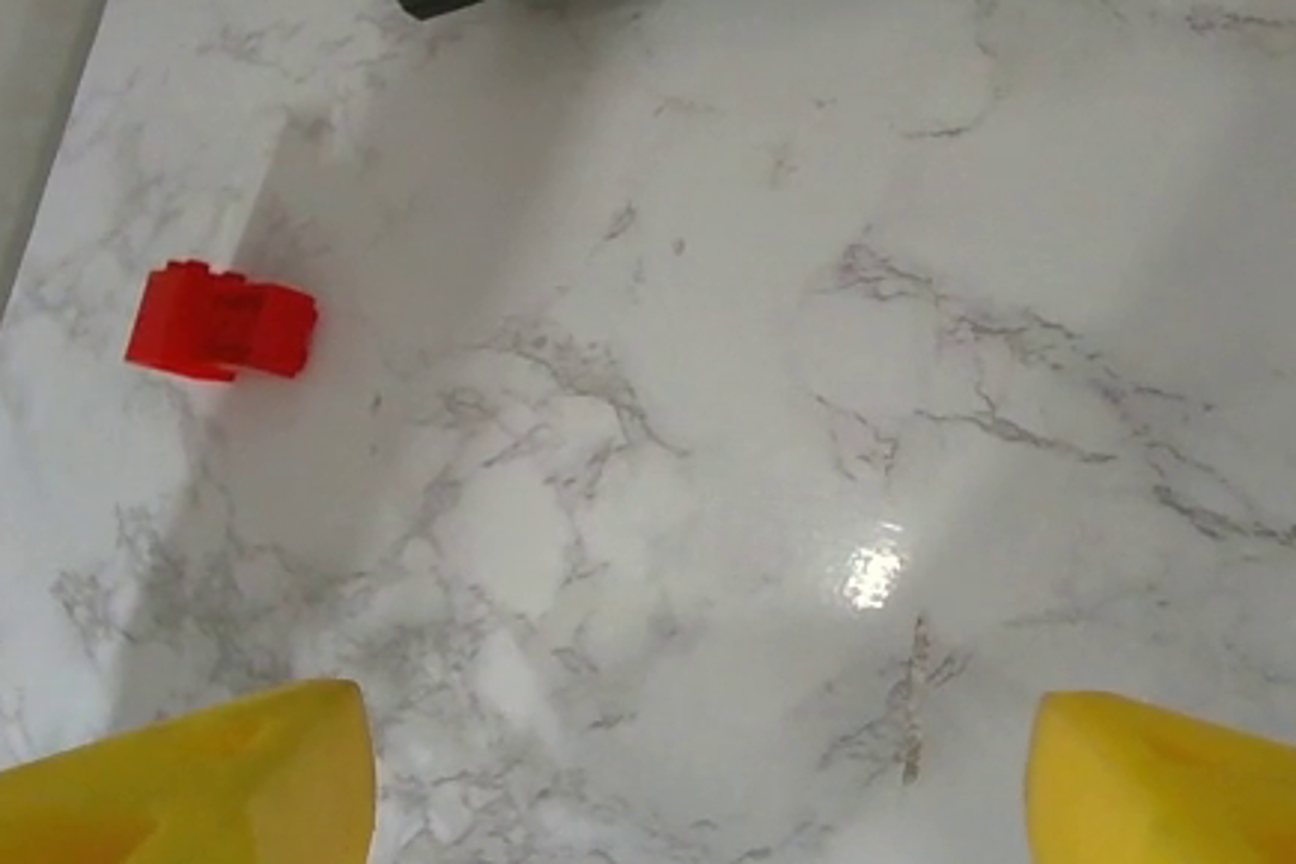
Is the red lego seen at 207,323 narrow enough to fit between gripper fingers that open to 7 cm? yes
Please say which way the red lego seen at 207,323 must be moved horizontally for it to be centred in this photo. right
